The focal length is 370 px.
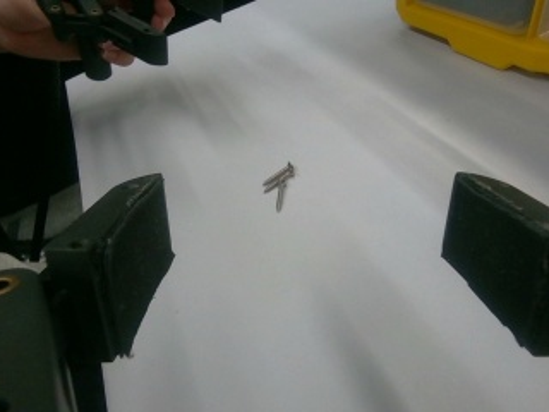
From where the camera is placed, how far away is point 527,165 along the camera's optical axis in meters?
0.213

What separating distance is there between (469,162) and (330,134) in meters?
0.097

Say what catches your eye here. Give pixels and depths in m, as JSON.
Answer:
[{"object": "screws", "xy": [278, 182], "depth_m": 0.254}]

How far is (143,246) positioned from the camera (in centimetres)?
8.4

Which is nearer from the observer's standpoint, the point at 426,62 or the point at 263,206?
the point at 263,206

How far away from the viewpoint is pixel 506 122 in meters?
0.240

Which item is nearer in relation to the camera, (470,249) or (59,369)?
(59,369)

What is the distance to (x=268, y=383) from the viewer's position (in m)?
0.167

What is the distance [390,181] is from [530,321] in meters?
0.166

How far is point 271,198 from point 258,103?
12.2 cm

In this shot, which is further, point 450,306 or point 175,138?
point 175,138

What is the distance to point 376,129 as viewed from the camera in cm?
26.8

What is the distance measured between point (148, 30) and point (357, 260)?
0.189m

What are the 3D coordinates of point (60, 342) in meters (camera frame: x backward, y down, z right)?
(-0.060, 0.022, -0.034)

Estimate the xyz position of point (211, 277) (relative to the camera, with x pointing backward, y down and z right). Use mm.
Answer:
(-216, 41, -36)

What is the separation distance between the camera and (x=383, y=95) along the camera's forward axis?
0.296m

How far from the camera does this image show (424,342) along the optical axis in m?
0.161

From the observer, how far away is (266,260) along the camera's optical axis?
0.214 meters
